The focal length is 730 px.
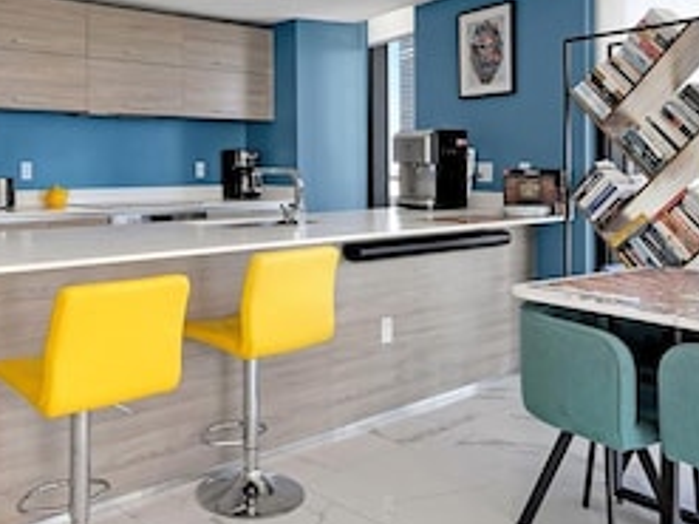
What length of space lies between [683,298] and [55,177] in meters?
4.45

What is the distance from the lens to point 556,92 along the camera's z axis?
15.2ft

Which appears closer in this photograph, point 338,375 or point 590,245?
point 338,375

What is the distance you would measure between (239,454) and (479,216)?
2.02 metres

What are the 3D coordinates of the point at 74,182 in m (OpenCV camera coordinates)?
(-2.21, -0.63, 5.56)

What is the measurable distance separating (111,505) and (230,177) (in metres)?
3.70

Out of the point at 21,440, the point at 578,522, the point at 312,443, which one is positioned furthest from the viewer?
the point at 312,443

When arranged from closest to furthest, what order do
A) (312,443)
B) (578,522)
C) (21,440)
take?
(21,440) → (578,522) → (312,443)

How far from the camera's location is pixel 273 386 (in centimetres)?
328

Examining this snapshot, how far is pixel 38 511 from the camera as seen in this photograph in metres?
2.55

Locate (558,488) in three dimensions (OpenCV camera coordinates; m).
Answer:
(0.77, 0.84, 3.20)

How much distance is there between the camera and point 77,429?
2220mm

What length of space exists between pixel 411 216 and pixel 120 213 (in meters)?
2.34

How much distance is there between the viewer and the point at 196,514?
2761 millimetres

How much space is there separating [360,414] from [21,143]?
331cm

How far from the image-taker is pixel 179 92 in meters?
5.61

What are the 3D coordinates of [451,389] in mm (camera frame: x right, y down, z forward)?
(494, 640, 4210)

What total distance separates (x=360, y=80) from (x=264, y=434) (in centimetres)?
405

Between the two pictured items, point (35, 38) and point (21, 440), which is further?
point (35, 38)

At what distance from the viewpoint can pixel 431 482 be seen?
3.18 m

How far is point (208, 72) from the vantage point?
19.0 feet

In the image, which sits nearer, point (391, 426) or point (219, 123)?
point (391, 426)

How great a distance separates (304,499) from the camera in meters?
2.94
